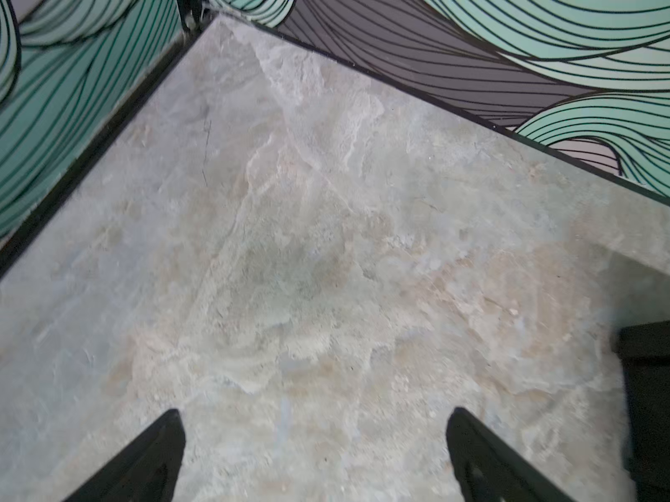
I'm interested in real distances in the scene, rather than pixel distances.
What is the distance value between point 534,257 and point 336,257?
21.1cm

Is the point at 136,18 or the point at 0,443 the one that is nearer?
the point at 0,443

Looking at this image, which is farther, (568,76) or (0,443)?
(568,76)

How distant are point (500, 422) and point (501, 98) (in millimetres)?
353

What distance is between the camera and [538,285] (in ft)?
0.961

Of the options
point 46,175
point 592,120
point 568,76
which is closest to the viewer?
point 46,175

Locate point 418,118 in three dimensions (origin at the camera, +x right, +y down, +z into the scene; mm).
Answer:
(97, -147, 346)

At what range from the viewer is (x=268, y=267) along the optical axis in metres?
0.234

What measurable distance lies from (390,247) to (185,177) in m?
0.196

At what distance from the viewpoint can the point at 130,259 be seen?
8.24 inches

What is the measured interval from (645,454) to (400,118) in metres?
0.355

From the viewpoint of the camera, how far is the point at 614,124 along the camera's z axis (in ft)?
1.232

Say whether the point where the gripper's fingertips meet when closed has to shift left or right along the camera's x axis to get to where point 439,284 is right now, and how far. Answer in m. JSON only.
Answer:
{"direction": "right", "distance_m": 0.102}

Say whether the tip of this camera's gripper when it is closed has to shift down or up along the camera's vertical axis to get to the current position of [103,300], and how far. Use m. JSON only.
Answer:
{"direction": "up", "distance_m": 0.019}

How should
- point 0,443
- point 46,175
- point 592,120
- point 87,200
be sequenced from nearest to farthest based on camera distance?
1. point 0,443
2. point 87,200
3. point 46,175
4. point 592,120

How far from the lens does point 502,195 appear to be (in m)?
0.330

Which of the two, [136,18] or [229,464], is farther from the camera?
[136,18]

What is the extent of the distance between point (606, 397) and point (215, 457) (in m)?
0.327

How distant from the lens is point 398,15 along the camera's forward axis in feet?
1.102

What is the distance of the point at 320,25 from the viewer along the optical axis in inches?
14.19

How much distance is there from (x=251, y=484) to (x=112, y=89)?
1.243 ft

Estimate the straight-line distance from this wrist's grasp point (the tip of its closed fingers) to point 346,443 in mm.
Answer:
131

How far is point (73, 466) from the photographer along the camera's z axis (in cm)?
15.6

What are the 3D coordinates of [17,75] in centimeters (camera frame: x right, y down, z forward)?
(-24.9, -12.9, 20.6)

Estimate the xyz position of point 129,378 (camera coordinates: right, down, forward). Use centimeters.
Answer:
(-14.0, 8.1, 18.0)

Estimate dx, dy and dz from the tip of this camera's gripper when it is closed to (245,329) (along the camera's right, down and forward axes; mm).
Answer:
(-62, 3, 118)

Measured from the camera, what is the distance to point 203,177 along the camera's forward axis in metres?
0.250
